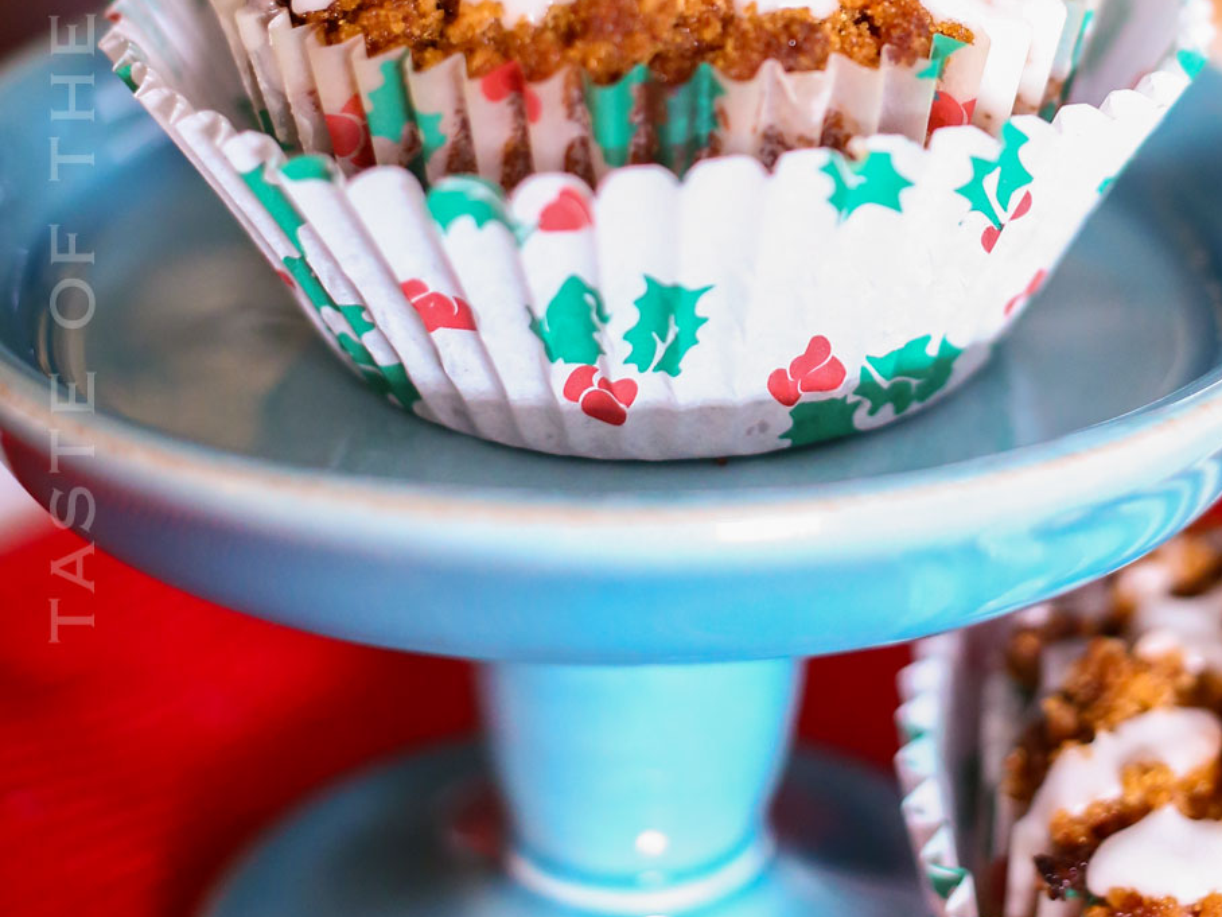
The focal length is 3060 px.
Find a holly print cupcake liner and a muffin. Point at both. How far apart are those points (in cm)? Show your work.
Holly print cupcake liner: at (666, 244), depth: about 22.8 cm
Muffin: at (657, 78), depth: about 22.8 cm
Offset in the image plane: about 1.2 cm
Depth offset = 22.8 - 22.8 = 0.0 cm
Straight-line distance = sqrt(offset in the image plane^2 + depth offset^2) = sqrt(1.2^2 + 0.0^2) = 1.2 cm
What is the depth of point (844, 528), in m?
0.212
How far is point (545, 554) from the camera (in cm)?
21.0
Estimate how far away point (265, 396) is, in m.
0.251
